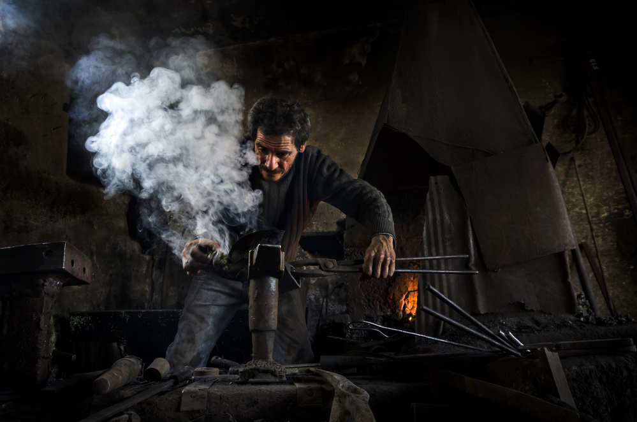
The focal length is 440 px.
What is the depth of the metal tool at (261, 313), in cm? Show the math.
Opposite edges: (262, 244), (261, 382)
Actual span across the view: about 36.8 cm
Apparent span = sqrt((262 - 261)^2 + (382 - 244)^2) = 138 px
Distance from the camera = focal length * actual span / apparent span = 440 * 36.8 / 138 = 117.3 cm
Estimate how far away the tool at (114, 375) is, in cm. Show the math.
Opposite edges: (92, 386), (142, 362)
Actual span across the view: about 13.2 cm
Apparent span = sqrt((142 - 92)^2 + (386 - 362)^2) = 55 px
Distance from the camera = focal length * actual span / apparent span = 440 * 13.2 / 55 = 105.6 cm
